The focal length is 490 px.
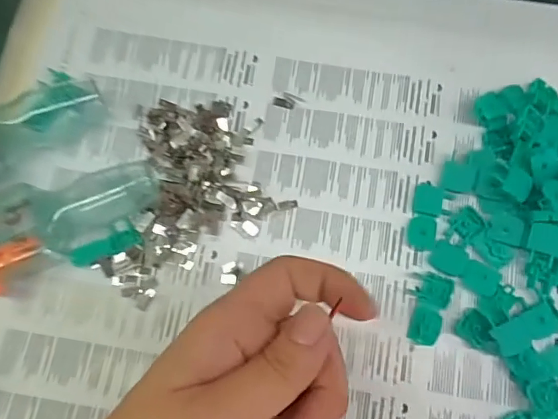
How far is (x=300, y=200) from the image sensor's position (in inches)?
12.62

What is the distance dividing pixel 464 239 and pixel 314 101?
0.443ft

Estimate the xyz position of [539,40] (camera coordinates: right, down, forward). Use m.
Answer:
(0.244, -0.159, 0.452)

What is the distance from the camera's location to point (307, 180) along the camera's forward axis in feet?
1.063

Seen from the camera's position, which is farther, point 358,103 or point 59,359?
point 358,103

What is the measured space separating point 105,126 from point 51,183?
0.168 feet

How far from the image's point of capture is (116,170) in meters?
0.302

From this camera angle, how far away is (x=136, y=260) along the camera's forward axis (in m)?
0.307

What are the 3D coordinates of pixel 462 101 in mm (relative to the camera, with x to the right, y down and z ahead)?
(126, -75, 333)

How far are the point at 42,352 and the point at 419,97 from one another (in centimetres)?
29.2

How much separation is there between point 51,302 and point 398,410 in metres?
0.220

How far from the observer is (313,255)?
1.027 feet

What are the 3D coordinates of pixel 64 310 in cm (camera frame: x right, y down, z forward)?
(-13.2, 6.2, 30.5)

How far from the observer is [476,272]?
30.4 centimetres

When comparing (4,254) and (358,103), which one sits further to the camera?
(358,103)

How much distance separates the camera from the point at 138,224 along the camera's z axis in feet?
1.021

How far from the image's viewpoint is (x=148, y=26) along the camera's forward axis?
369 mm

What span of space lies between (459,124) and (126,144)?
0.226 meters

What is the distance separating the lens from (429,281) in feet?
0.997

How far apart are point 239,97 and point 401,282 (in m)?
0.164

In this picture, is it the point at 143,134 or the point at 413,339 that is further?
the point at 143,134
